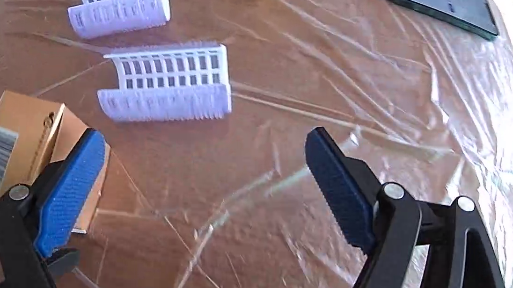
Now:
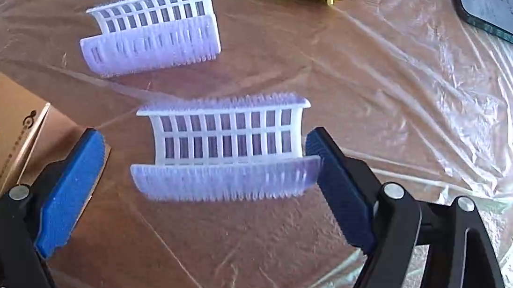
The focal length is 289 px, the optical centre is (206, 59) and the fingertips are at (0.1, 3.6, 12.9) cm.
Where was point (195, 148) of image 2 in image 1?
[148, 85]
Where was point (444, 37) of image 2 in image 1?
[366, 13]
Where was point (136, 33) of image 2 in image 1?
[108, 4]
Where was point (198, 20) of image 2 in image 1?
out of view
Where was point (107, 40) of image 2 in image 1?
[87, 8]
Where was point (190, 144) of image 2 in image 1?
[144, 82]
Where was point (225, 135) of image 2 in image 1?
[170, 76]
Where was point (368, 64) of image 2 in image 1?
[288, 31]
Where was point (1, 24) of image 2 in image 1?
[3, 7]
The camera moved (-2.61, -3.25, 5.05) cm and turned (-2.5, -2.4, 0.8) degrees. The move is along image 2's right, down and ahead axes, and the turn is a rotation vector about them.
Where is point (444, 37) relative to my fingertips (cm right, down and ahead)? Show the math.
In image 1: (366, 13)
Lens distortion: too large to triangulate
Depth by eye: about 14.7 cm
Right of the camera: about 16.3 cm
Down from the camera: about -1.5 cm
From the fingertips = (right, down, depth) - fingertips = (16.3, -1.5, 14.7) - (0.1, 3.6, 12.9) = (16.2, -5.1, 1.8) cm
If I closed now, would that point be between the fingertips? no
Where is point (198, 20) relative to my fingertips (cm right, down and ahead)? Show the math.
In image 1: out of view, so can't triangulate
Depth by eye: about 13.4 cm
Right of the camera = (x - centre x) * depth / focal length = (198 - 206) * 13.4 / 289 = -0.4 cm
Down from the camera = (y - centre y) * depth / focal length = (20 - 59) * 13.4 / 289 = -1.8 cm
From the fingertips = (right, down, depth) - fingertips = (-0.4, -1.8, 13.4) - (0.1, 3.6, 12.9) = (-0.5, -5.4, 0.5) cm
If I closed now, would that point be between the fingertips? no
